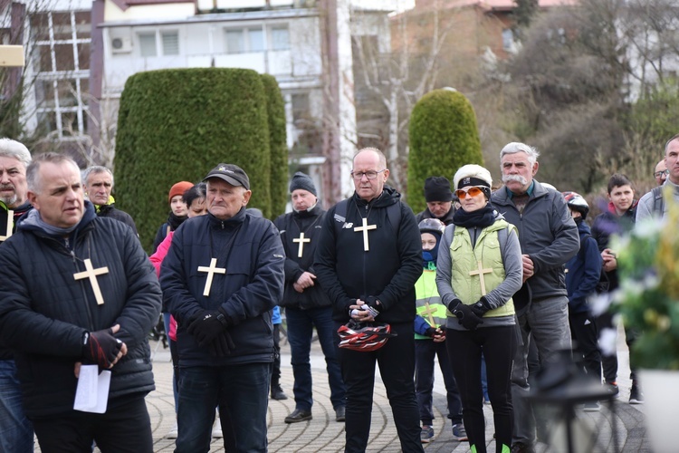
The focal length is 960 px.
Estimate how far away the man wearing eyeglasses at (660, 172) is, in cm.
936.7
